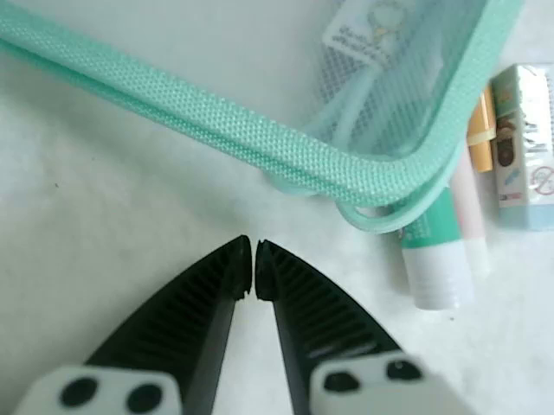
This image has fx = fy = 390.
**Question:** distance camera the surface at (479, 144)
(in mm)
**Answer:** 149 mm

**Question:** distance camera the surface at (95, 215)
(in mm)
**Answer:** 137 mm

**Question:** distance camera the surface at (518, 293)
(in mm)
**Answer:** 146 mm

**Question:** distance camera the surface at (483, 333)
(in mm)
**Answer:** 143 mm

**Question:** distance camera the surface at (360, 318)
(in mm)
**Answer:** 96 mm

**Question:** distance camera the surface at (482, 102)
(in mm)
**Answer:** 147 mm

